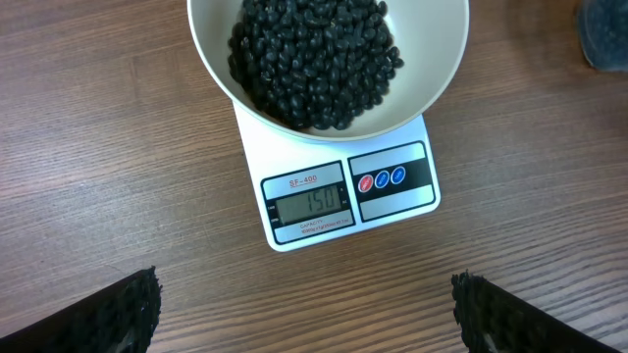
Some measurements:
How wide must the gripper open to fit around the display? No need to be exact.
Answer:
Roughly 2 cm.
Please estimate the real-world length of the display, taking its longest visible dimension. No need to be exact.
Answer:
Roughly 5 cm.
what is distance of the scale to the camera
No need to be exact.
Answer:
Roughly 26 cm.
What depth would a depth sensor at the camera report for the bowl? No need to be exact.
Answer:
Roughly 23 cm.
